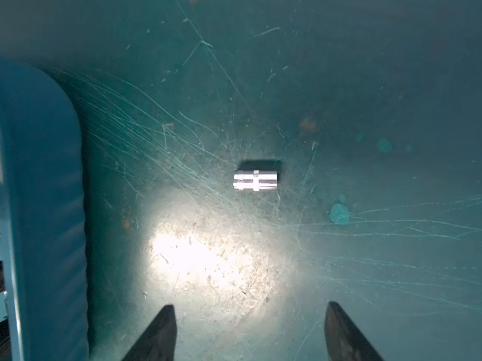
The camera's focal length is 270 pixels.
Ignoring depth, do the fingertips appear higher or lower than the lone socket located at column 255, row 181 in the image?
lower

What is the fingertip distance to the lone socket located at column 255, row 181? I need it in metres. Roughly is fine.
0.08 metres

